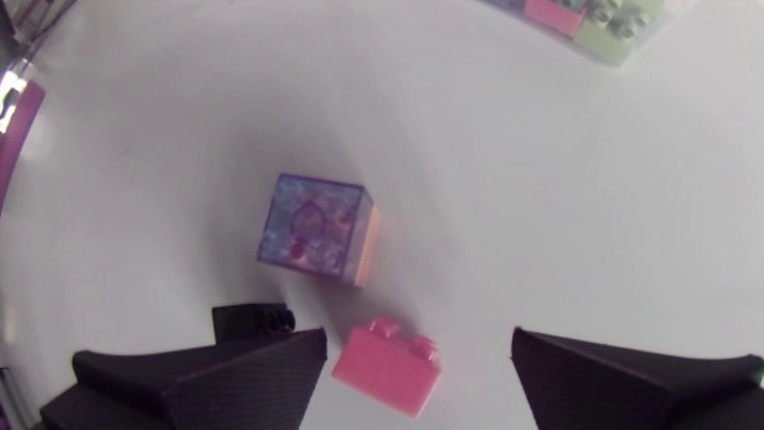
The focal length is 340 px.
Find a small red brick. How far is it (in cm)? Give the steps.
Position in the image: (388, 368)
Edges: (346, 340), (434, 386)
Size in pixels = sqrt((434 - 346)^2 + (386 - 340)^2) = 99 px
Actual size: about 3.2 cm
Distance = focal length * actual size / size in pixels = 340 * 3.2 / 99 = 11.0 cm
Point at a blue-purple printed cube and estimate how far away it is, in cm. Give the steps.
Position in the image: (316, 224)
Edges: (309, 272), (329, 181)
Size in pixels = sqrt((329 - 309)^2 + (272 - 181)^2) = 93 px
Actual size: about 3.0 cm
Distance = focal length * actual size / size in pixels = 340 * 3.0 / 93 = 11.0 cm
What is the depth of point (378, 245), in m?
0.140
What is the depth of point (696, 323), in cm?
13.1
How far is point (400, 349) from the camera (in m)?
0.104
